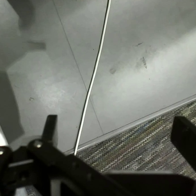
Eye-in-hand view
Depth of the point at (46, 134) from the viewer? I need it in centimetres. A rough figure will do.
Approx. 12 centimetres.
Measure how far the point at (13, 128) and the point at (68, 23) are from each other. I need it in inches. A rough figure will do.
Approx. 19 inches.
